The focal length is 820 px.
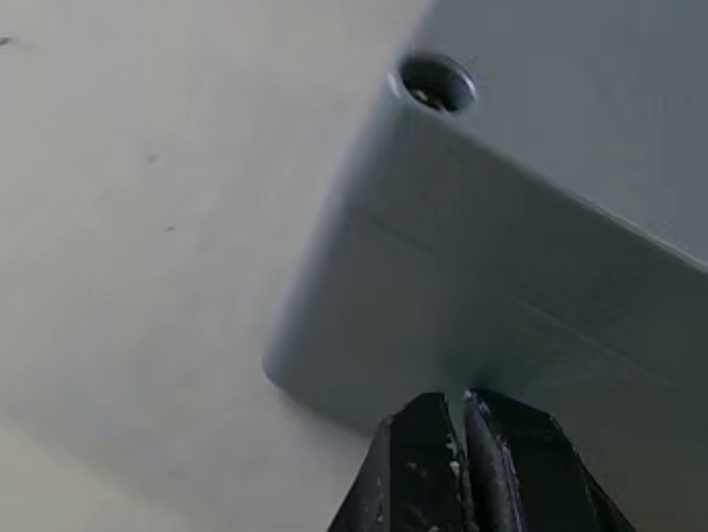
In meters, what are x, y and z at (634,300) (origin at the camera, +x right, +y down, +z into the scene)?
(0.027, 0.003, 0.078)

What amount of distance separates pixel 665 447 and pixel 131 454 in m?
0.067

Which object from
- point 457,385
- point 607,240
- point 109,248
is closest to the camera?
point 607,240

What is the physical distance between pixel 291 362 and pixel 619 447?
0.141ft

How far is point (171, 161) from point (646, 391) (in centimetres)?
8.5

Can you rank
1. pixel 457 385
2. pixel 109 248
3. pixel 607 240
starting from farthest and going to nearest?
1. pixel 109 248
2. pixel 457 385
3. pixel 607 240

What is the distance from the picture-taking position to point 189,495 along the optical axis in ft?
0.345

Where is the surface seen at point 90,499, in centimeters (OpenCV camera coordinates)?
(-3.3, 2.9, 10.1)

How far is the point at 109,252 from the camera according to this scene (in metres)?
0.122

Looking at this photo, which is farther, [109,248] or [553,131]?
[109,248]

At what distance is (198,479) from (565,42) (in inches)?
2.73

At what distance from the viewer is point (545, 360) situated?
0.086m

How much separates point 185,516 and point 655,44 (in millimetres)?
79

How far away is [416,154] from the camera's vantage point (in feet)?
0.245

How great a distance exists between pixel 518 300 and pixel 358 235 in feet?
0.057

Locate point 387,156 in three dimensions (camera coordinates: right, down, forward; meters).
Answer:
(0.003, -0.010, 0.076)

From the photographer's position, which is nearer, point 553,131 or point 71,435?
point 553,131

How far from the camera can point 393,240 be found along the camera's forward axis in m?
0.082

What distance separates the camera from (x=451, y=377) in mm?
94

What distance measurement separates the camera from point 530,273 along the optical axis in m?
0.079

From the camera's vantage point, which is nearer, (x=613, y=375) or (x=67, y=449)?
(x=613, y=375)

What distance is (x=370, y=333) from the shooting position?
0.094 metres

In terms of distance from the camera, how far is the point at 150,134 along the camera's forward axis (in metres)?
0.138
